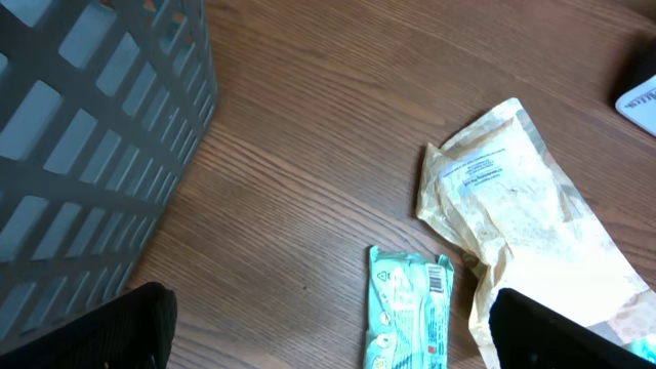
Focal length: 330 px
**If I nudge the gripper to the left, will it move toward the grey basket @ <108, 81>?**
yep

**The grey basket @ <108, 81> is the target. Which way does the beige pouch have to move in the image to reach it, right or left?**
left

**Would the teal packet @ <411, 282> need to be moved right to sit directly in line with the unmoving gripper?**
nope

**As the frame is displayed, does the teal packet sit down or up from the grey basket @ <108, 81>?**
down

**When the grey basket @ <108, 81> is moved over to the teal packet, does it end up farther from the camera or closer to it?**
farther

**To reach the beige pouch, which vertical direction in the picture must the grey basket @ <108, 81> travel?**
down

